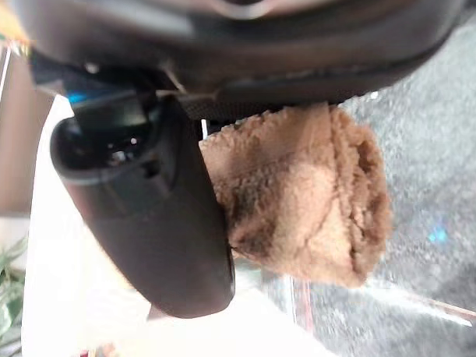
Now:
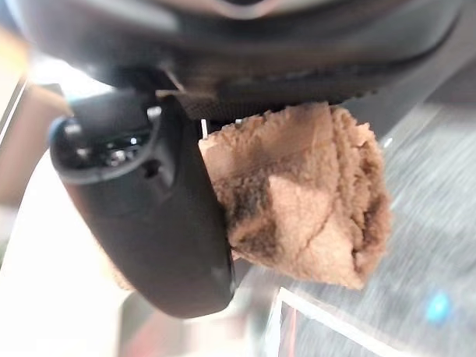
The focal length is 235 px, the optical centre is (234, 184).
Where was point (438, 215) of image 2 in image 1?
[430, 116]
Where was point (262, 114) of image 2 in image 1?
on the gripper
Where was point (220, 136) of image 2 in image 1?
moved
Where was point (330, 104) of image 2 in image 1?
on the gripper
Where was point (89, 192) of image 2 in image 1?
on the gripper
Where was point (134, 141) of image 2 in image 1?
moved
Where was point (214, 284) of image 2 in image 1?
on the gripper
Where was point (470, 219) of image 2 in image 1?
[460, 112]
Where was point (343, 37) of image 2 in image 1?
on the gripper
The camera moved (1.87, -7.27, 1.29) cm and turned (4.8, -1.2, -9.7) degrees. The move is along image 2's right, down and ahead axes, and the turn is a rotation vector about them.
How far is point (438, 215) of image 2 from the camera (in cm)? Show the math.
Same point in image 1: (430, 116)
Lens distortion: small
Corrected for the turn = (430, 116) rotated by (-4.8, 1.2, 9.7) degrees = (443, 170)
Parallax in y = 170 - 215 = -45 px
Pixels from centre = 170 - 184 = -14 px
Depth = (focal length * move down - pixels from centre * move ahead) / parallax = (235 * (-7.27) - (-14) * 1.29) / (-45) = (-1708.45 - (-18.06)) / (-45) = -1690.39 / (-45) = 37.6 cm
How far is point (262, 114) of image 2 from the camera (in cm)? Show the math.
Same point in image 1: it moves with the camera, so can't triangulate
Depth ~ 7.6 cm
